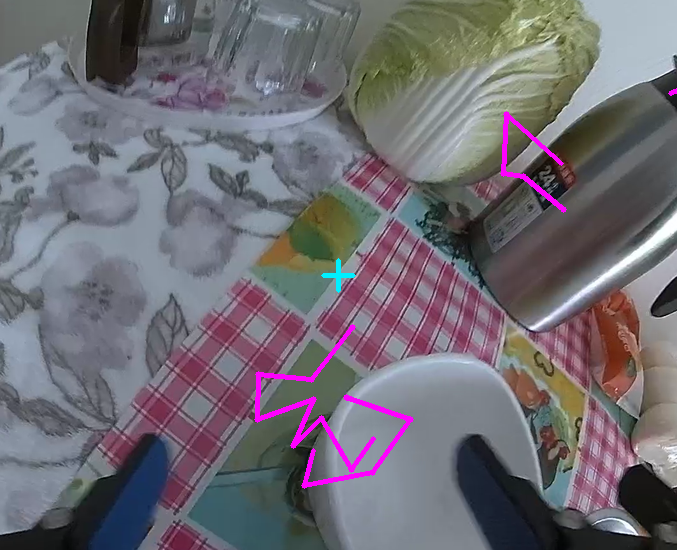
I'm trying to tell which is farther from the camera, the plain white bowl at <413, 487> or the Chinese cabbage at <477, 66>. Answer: Farther: the Chinese cabbage
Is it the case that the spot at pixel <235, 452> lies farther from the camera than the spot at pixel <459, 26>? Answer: no
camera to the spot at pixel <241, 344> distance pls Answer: Around 19.4 cm.
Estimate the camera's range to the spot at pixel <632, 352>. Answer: About 29.5 cm.
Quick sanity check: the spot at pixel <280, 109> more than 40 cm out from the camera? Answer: no
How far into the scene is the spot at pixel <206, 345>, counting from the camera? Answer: Maybe 18.6 cm.
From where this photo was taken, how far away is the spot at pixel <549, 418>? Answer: The camera is 25.9 cm from the spot at pixel <549, 418>.
